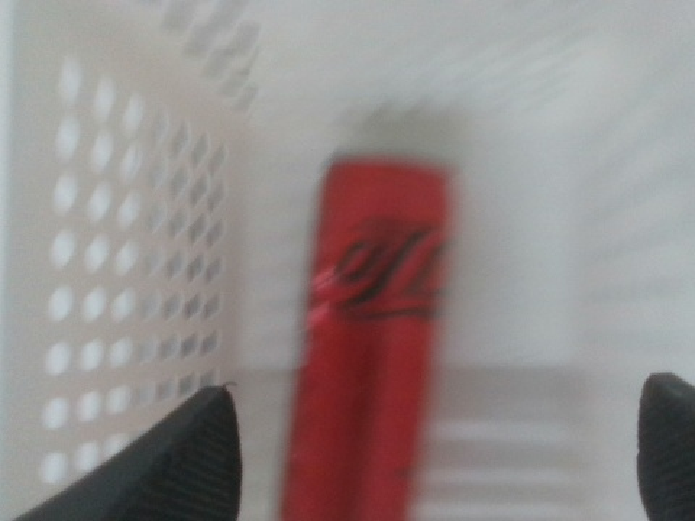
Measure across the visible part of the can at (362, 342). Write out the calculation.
Actual size ≈ 4.5 cm
Opposite edges: (306, 336), (431, 351)
Size in the image = √((431 − 306)² + (351 − 336)²) = 126 px
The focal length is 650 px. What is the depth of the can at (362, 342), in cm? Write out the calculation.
Depth = focal length × actual size / size in the image = 650 × 4.5 / 126 = 23.2 cm
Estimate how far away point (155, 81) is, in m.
0.212
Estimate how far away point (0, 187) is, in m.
0.153
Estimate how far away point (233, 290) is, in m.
0.286
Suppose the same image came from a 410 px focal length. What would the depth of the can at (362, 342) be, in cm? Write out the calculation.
Depth = focal length × actual size / size in the image = 410 × 4.5 / 126 = 14.6 cm
